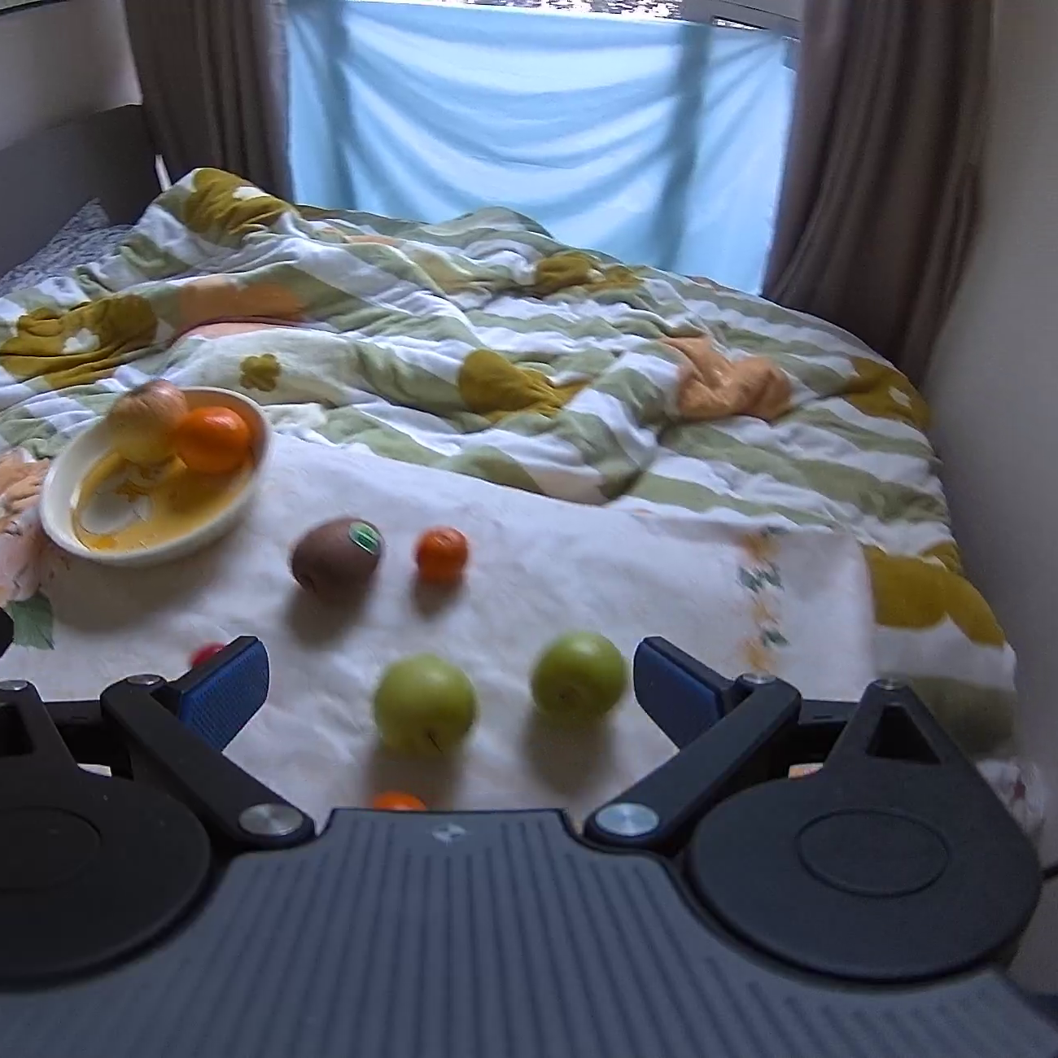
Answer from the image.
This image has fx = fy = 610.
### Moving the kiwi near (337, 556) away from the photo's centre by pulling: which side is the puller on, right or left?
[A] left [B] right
A

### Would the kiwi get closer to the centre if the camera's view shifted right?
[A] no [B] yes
A

